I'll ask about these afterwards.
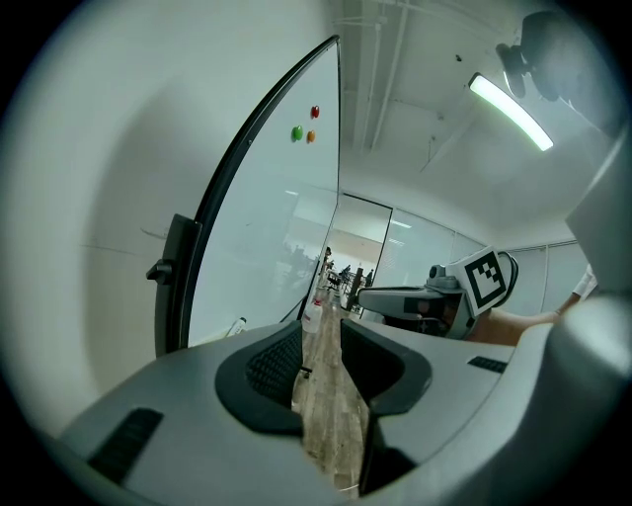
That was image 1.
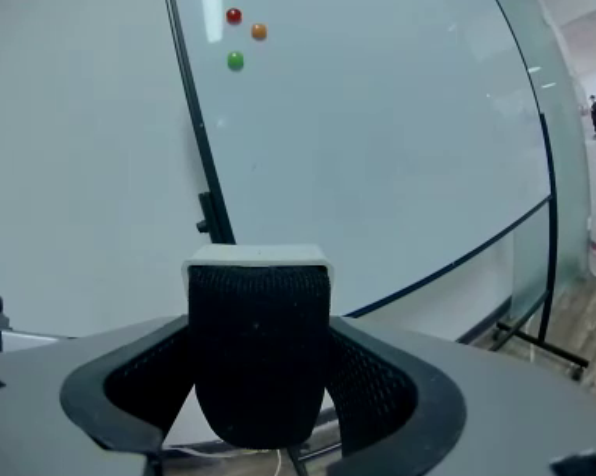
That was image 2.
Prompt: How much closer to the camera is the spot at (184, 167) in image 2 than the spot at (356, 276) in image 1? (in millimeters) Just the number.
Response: 3205

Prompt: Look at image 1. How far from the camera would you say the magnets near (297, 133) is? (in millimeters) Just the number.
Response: 244

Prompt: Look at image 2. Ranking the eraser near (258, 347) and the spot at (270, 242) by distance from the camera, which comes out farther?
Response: spot at (270, 242)

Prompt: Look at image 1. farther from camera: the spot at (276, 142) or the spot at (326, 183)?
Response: spot at (326, 183)

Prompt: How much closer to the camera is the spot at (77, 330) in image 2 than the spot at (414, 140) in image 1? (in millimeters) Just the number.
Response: 1548

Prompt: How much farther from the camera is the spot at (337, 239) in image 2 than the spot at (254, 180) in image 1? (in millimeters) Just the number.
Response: 260

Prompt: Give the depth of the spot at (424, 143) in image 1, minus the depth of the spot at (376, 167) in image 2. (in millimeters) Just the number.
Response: 1422

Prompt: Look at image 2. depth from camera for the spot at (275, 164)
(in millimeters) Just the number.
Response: 398

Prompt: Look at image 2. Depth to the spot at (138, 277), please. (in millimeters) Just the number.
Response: 380

